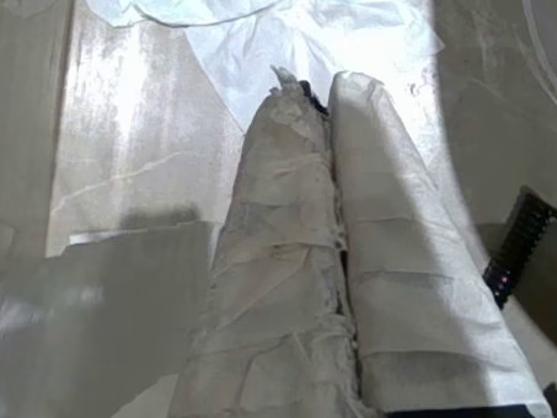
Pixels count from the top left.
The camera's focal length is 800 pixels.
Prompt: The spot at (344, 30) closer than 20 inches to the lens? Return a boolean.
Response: false

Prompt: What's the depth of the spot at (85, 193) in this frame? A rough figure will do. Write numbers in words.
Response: twenty-four inches

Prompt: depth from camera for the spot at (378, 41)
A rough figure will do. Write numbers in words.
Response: twenty-four inches

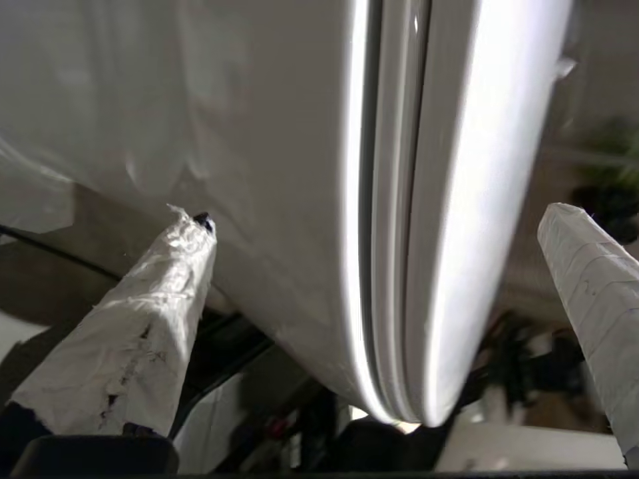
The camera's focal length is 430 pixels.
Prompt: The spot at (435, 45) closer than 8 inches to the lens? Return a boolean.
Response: true

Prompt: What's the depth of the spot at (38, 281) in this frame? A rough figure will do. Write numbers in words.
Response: twenty inches

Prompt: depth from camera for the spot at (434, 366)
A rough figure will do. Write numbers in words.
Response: nine inches

